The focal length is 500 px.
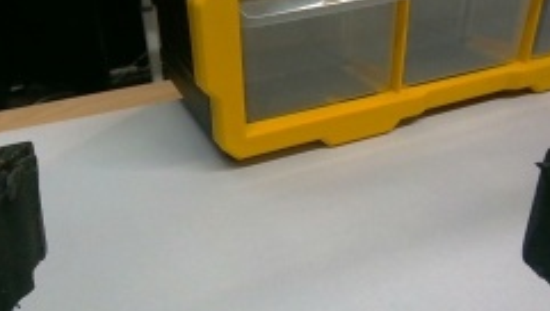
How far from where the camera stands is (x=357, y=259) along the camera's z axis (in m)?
0.251

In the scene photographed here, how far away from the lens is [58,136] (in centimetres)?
36.7

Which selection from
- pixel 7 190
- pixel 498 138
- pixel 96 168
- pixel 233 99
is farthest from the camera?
pixel 498 138

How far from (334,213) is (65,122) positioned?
0.236 metres

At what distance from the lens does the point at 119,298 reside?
0.751 ft

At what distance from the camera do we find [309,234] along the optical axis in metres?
0.267

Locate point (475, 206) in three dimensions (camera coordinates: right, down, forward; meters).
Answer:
(0.112, 0.029, 0.286)

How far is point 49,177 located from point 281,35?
17.8 cm

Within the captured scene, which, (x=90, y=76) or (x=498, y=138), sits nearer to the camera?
(x=498, y=138)

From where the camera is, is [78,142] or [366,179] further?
[78,142]

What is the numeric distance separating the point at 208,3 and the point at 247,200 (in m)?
0.114

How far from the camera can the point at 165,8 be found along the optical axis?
1.147ft

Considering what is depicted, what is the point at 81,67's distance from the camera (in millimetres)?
1695

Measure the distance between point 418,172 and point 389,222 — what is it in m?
0.056

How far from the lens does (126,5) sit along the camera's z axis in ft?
5.786

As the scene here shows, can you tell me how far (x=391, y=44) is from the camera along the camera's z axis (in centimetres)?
34.1

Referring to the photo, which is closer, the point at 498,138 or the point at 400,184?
the point at 400,184

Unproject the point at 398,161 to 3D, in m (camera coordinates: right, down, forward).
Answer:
(0.079, 0.004, 0.328)

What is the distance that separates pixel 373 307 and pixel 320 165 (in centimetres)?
11.9

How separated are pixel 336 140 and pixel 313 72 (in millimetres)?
51

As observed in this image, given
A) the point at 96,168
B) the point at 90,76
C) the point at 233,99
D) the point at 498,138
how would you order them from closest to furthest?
the point at 233,99 < the point at 96,168 < the point at 498,138 < the point at 90,76

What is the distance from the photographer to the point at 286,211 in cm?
28.4

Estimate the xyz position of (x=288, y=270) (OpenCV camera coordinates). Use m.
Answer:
(0.006, 0.056, 0.244)
